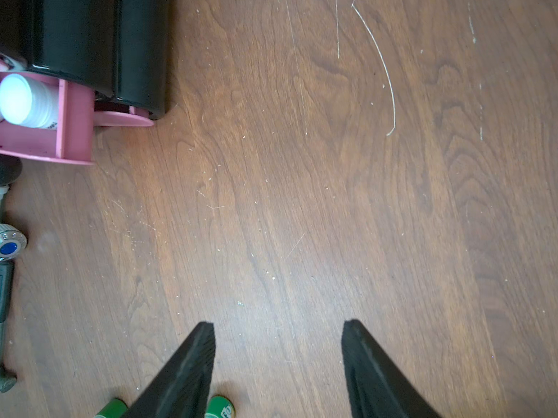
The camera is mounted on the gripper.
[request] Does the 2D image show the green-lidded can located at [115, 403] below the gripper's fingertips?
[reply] yes
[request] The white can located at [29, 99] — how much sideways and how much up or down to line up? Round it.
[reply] 8in left, then 3in up
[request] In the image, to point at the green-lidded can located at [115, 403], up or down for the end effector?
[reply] down
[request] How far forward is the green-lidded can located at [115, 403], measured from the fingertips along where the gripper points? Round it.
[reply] approx. 4in
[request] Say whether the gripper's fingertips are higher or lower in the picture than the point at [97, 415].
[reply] higher
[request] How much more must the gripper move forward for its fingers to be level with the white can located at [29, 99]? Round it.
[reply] approx. 5in
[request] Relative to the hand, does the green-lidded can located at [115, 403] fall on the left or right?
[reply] left
